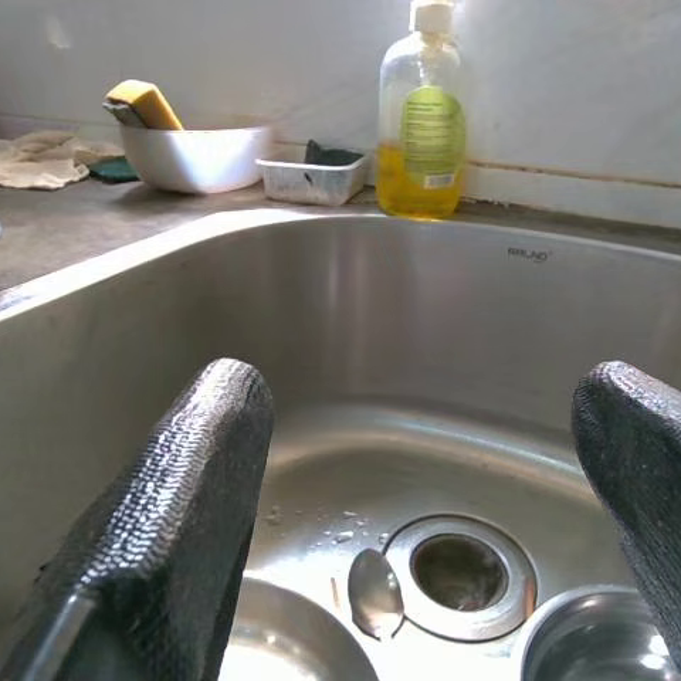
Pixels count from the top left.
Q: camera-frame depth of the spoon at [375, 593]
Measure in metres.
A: 0.381 metres
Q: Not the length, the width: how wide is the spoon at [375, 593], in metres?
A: 0.034 metres
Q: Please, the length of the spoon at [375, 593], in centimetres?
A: 6.3 centimetres
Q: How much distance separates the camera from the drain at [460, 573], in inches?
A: 15.9 inches
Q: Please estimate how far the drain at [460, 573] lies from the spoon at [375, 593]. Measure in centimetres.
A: 6.5 centimetres
